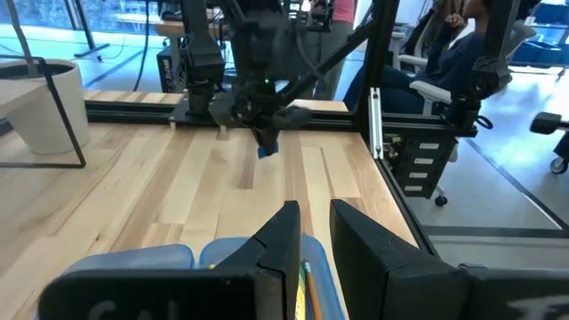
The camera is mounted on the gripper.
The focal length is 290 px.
Q: What distance lies between the orange pencil seen at (311,283) and the tips of the gripper?
(A) 14.5 centimetres (B) 24.4 centimetres
A: (B)
